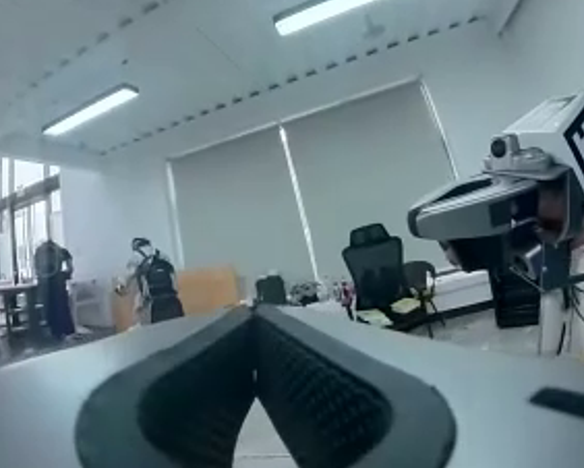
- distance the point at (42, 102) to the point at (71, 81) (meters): 0.52
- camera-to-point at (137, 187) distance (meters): 4.12
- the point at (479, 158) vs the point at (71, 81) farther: point at (479, 158)
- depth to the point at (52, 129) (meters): 2.24
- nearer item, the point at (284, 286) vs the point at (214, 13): point at (214, 13)
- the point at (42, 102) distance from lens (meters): 2.27
